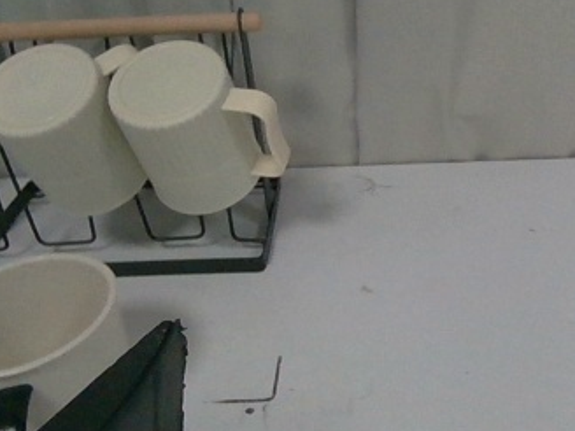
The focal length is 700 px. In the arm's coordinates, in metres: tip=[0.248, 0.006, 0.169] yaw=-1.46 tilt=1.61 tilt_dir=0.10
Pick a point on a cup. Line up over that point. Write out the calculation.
Cup: at (183, 116)
Spot straight below the gripper: below the picture
Offset right in the picture ≈ -0.131 m
Offset up in the picture ≈ 0.307 m
Picture right, in the arm's axes = (cos(yaw), sin(yaw)) = (cos(-1.46), sin(-1.46)) = (0.111, -0.994)
Picture up, in the arm's axes = (-sin(yaw), cos(yaw)) = (0.994, 0.111)
Move = offset right · picture right + offset up · picture up = -0.131 · (0.111, -0.994) + 0.307 · (0.994, 0.111) = (0.291, 0.164) m
Target = tip + move = (0.248, 0.006) + (0.291, 0.164) = (0.539, 0.170) m
Length of the move = √(0.291² + 0.164²) = 0.334 m
Lined up before moving (within 0.02 m)? 0.334 ≥ 0.02, so no
